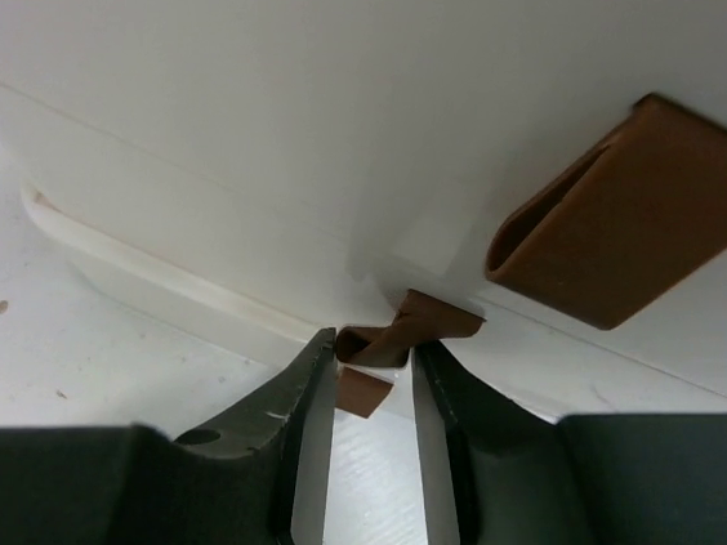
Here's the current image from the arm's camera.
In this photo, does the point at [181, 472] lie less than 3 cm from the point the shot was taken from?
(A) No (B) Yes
A
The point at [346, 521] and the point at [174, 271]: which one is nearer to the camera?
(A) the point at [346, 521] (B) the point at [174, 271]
B
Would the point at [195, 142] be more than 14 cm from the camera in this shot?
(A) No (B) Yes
A
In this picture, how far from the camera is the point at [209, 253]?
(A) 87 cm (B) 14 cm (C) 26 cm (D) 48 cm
B
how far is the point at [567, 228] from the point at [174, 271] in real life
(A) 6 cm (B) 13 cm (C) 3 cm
B
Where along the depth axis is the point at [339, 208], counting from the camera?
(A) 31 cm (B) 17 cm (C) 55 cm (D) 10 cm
D
